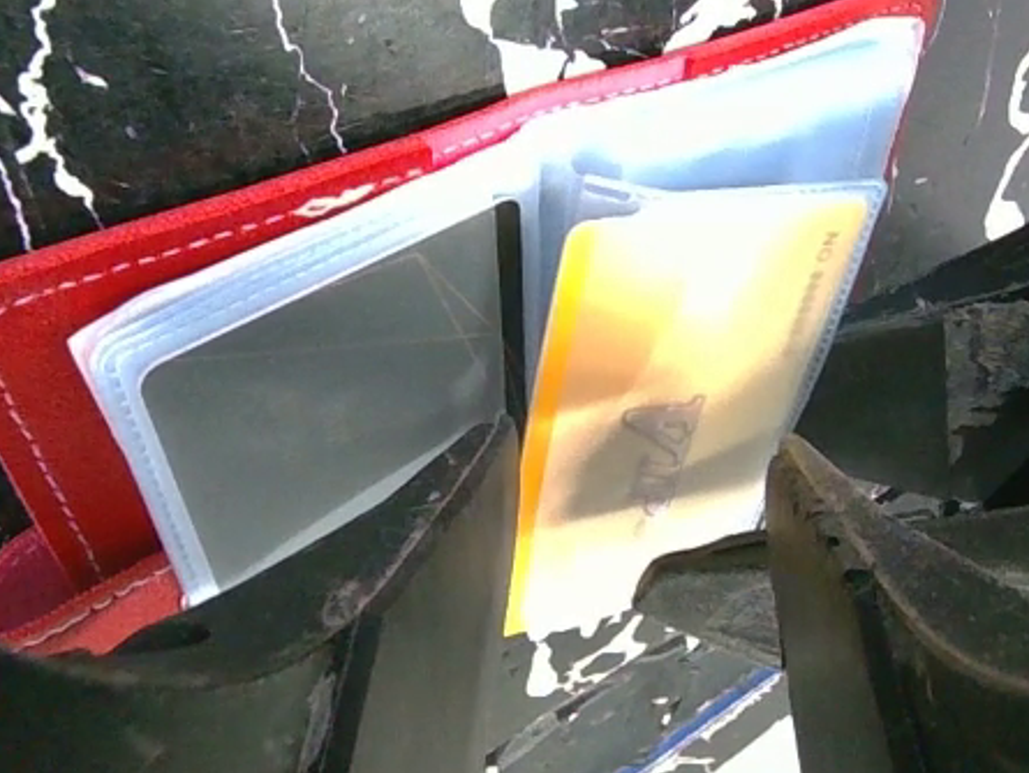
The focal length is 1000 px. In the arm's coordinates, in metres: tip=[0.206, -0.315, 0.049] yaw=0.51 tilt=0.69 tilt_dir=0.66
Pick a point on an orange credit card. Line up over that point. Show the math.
Orange credit card: pixel (671, 376)
Going straight down, the gripper lands at: (590, 399)
Gap right in the image ≈ 0.012 m
Gap up in the image ≈ 0.001 m
Image right, in the arm's axes = (cos(yaw), sin(yaw)) = (cos(0.51), sin(0.51)) = (0.873, 0.488)
Image up, in the arm's axes = (-sin(yaw), cos(yaw)) = (-0.488, 0.873)
Move = gap right × image right + gap up × image up = 0.012 × (0.873, 0.488) + 0.001 × (-0.488, 0.873) = (0.010, 0.007) m
Goal = tip + move = (0.206, -0.315) + (0.010, 0.007) = (0.216, -0.308) m
Length of the move = √(0.010² + 0.007²) = 0.012 m
Lined up before the move (within 0.02 m)? 0.012 < 0.02, so yes
